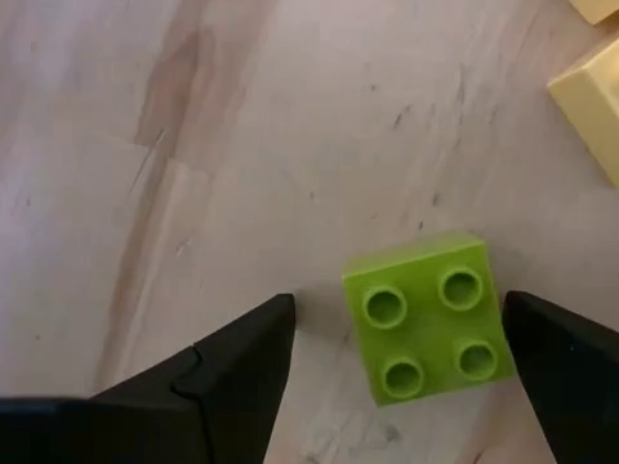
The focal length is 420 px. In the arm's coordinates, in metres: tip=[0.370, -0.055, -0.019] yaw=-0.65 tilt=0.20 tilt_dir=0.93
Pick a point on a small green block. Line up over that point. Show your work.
Small green block: pixel (428, 316)
Spot straight below the gripper: (403, 308)
Offset right in the picture: about 0.002 m
Offset up in the picture: about 0.007 m
Picture right, in the arm's axes = (cos(yaw), sin(yaw)) = (cos(-0.65), sin(-0.65)) = (0.796, -0.605)
Picture up, in the arm's axes = (-sin(yaw), cos(yaw)) = (0.605, 0.796)
Move = offset right * picture right + offset up * picture up = 0.002 * (0.796, -0.605) + 0.007 * (0.605, 0.796) = (0.006, 0.004) m
Target = tip + move = (0.370, -0.055) + (0.006, 0.004) = (0.376, -0.051) m
Length of the move = sqrt(0.006^2 + 0.004^2) = 0.007 m
Lined up already (within 0.02 m)? 0.007 < 0.02, so yes
